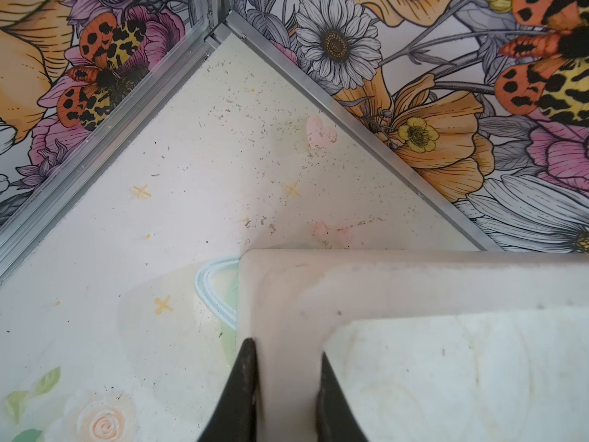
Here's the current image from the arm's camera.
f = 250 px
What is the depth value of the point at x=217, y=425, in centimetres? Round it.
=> 6 cm
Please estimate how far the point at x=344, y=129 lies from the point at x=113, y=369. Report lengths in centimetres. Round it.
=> 42 cm
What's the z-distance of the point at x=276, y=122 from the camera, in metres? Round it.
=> 0.36 m
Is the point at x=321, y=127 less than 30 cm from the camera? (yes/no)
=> No
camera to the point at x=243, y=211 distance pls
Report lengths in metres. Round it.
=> 0.33 m
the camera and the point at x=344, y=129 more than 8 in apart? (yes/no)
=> Yes
